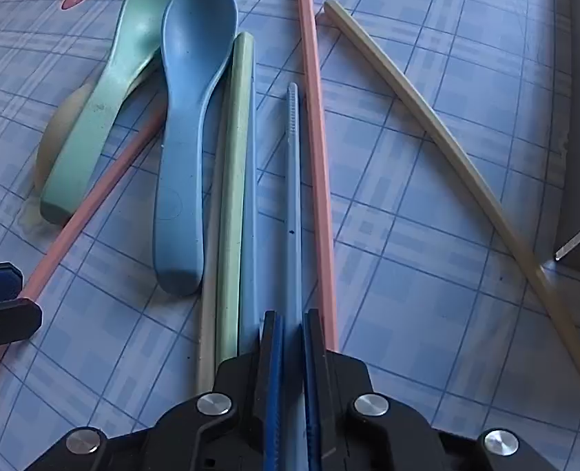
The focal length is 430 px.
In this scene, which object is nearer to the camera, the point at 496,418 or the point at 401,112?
the point at 496,418

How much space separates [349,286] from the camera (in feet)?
0.45

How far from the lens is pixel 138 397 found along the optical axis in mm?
130

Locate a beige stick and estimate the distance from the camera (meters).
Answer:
(479, 189), 0.139 meters

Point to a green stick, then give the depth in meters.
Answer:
(234, 184), 0.146 meters

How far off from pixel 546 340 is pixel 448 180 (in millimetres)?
67

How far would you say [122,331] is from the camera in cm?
14.0

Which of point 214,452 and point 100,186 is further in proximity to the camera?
point 100,186

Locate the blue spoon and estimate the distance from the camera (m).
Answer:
(189, 115), 0.150 m

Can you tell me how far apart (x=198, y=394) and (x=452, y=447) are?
0.08m

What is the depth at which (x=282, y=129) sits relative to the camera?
6.46 inches

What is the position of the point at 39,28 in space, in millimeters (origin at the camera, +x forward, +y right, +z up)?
(230, -175, 141)

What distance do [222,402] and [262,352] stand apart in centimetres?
2.1

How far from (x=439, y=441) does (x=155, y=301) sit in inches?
4.17

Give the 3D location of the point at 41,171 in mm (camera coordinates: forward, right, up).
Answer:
(161, -109, 27)

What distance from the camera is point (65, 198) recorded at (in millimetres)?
153

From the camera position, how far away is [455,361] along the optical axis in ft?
0.40

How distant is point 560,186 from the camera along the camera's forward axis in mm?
138

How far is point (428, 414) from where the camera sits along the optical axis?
117mm

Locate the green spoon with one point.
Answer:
[117,80]

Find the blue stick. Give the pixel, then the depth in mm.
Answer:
[293, 197], 151 mm

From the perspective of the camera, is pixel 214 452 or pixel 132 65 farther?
pixel 132 65
